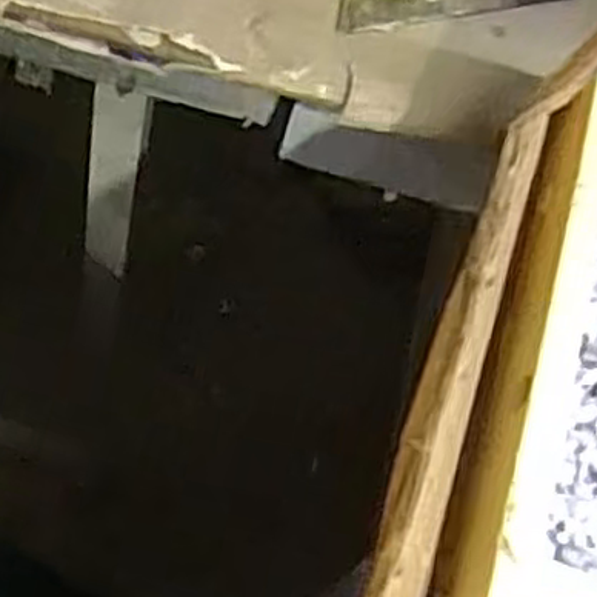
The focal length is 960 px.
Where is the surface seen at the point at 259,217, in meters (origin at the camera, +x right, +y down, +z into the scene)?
(-0.050, -0.095, 1.174)

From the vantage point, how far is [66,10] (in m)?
0.322

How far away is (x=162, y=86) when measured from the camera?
13.25 inches

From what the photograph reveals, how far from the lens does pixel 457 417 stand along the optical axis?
25.8cm

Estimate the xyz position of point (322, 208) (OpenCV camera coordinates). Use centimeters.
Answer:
(2.4, -10.3, 115.7)

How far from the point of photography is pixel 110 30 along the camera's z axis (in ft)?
1.060

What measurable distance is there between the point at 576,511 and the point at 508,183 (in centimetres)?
8.7

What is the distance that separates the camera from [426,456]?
0.239m

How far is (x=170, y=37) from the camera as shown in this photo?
323 millimetres

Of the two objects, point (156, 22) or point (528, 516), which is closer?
point (528, 516)

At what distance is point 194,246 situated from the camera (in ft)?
3.890

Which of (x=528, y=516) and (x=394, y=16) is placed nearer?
(x=528, y=516)

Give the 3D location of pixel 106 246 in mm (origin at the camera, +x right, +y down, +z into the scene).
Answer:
(-116, -31, 578)

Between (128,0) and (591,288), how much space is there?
0.571 feet

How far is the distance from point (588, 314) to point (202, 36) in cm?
15.1

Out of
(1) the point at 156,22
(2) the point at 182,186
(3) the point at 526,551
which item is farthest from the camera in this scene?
(2) the point at 182,186

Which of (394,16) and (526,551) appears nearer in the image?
(526,551)

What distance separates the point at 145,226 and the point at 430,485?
38.10 inches

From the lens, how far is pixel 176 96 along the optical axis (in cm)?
34.1

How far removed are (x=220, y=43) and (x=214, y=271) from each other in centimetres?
87.1

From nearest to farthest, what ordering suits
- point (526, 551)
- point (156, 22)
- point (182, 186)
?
point (526, 551)
point (156, 22)
point (182, 186)

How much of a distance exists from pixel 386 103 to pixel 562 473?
13.3cm

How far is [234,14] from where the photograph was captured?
13.16 inches
